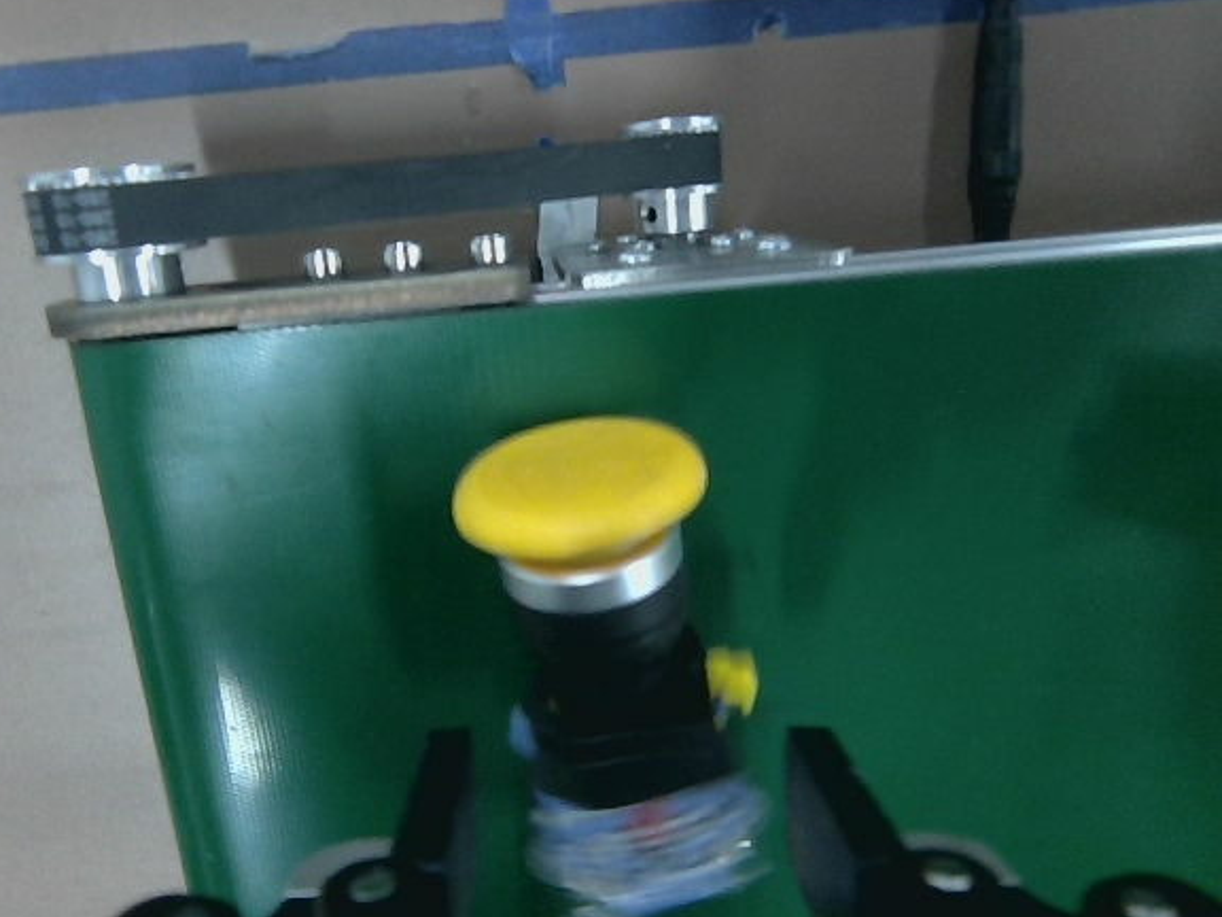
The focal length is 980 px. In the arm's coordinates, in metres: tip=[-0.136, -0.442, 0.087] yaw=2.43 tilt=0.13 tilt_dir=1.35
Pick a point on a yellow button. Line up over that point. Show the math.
Yellow button: at (565, 495)
Spot straight below the gripper: (618, 755)
Gap right in the image ≈ -0.009 m
Gap up in the image ≈ 0.047 m
Image right, in the arm's axes = (cos(yaw), sin(yaw)) = (cos(2.43), sin(2.43)) = (-0.757, 0.653)
Image up, in the arm's axes = (-sin(yaw), cos(yaw)) = (-0.653, -0.757)
Move = gap right · image right + gap up · image up = -0.009 · (-0.757, 0.653) + 0.047 · (-0.653, -0.757) = (-0.024, -0.041) m
Target = tip + move = (-0.136, -0.442) + (-0.024, -0.041) = (-0.160, -0.483) m
Distance to move = √((-0.024)² + (-0.041)²) = 0.048 m
Lined up already (within 0.02 m)? 0.048 ≥ 0.02, so no
